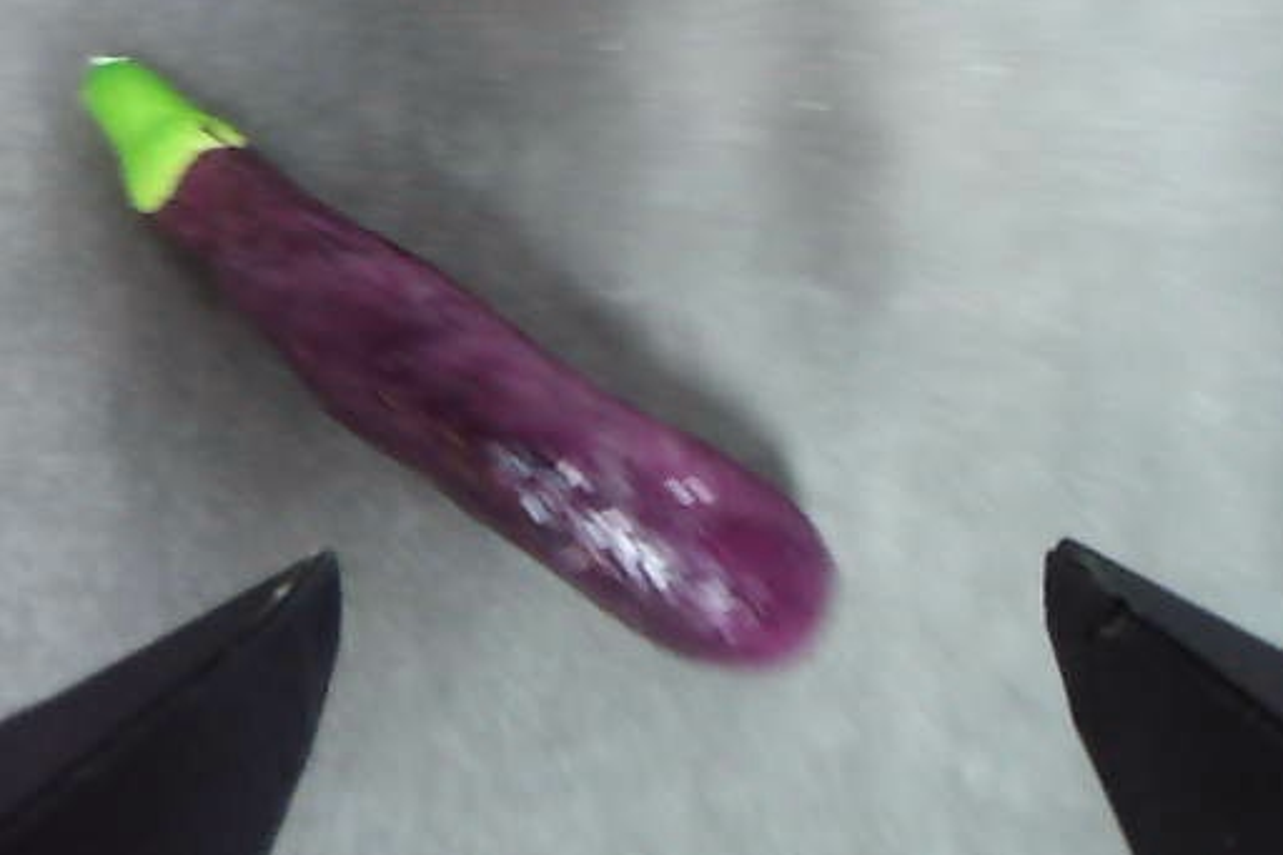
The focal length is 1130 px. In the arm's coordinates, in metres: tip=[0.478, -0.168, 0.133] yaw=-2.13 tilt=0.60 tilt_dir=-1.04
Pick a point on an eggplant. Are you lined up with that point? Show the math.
Eggplant: pixel (482, 404)
Going straight down, the gripper lands at: (565, 567)
Error right in the image: about -0.016 m
Error up in the image: about 0.030 m
Image right, in the arm's axes = (cos(yaw), sin(yaw)) = (cos(-2.13), sin(-2.13)) = (-0.531, -0.848)
Image up, in the arm's axes = (-sin(yaw), cos(yaw)) = (0.848, -0.531)
Move = error right * image right + error up * image up = -0.016 * (-0.531, -0.848) + 0.030 * (0.848, -0.531) = (0.034, -0.002) m
Goal = tip + move = (0.478, -0.168) + (0.034, -0.002) = (0.512, -0.170) m
Length of the move = sqrt(0.034^2 + (-0.002)^2) = 0.034 m
Lined up (within 0.02 m)? 0.034 >= 0.02, so no
